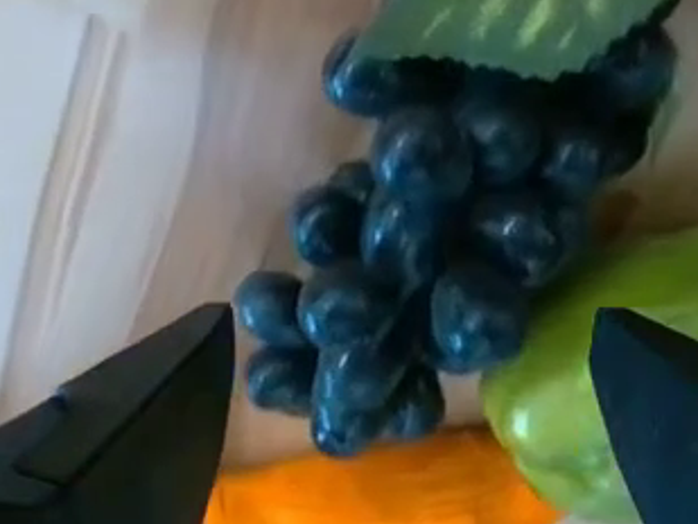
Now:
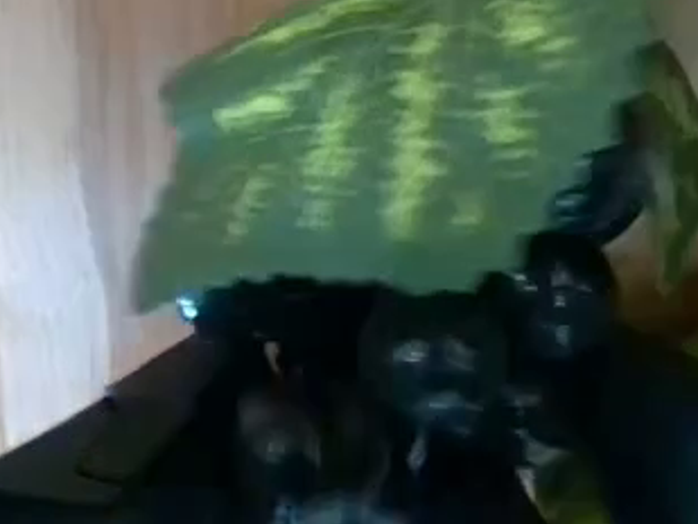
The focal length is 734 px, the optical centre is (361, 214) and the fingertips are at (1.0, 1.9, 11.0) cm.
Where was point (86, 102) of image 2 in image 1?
out of view
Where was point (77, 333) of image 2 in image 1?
[164, 161]
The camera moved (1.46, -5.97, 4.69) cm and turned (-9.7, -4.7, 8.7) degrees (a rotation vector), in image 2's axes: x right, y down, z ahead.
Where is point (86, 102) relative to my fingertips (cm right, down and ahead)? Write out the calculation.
In image 1: out of view, so can't triangulate
Estimated depth: about 10.9 cm
Right of the camera = (x - centre x) * depth / focal length = (86 - 361) * 10.9 / 734 = -4.1 cm
Down from the camera = (y - centre y) * depth / focal length = (102 - 214) * 10.9 / 734 = -1.7 cm
Offset = (right, down, depth) - fingertips = (-4.1, -1.7, 10.9) - (1.0, 1.9, 11.0) = (-5.1, -3.6, -0.1) cm
Is that point where the fingertips would close? no
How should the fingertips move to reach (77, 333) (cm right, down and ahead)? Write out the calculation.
In image 1: (164, 161)
Lens distortion: small
Corrected for the turn = (164, 161) rotated by (9.7, 4.7, -8.7) degrees = (208, 62)
Parallax in y = 62 - 333 = -271 px
Pixels from centre = 62 - 214 = -152 px
Depth = (focal length * move down - pixels from centre * move ahead) / parallax = (734 * (-5.97) - (-152) * 4.69) / (-271) = (-4381.98 - (-712.88)) / (-271) = -3669.1 / (-271) = 13.5 cm
Right of the camera = (x - centre x) * depth / focal length = (77 - 361) * 13.5 / 734 = -5.2 cm
Down from the camera = (y - centre y) * depth / focal length = (333 - 214) * 13.5 / 734 = 2.2 cm
Offset = (right, down, depth) - fingertips = (-5.2, 2.2, 13.5) - (1.0, 1.9, 11.0) = (-6.2, 0.3, 2.5) cm
Is that point where the fingertips would close? no
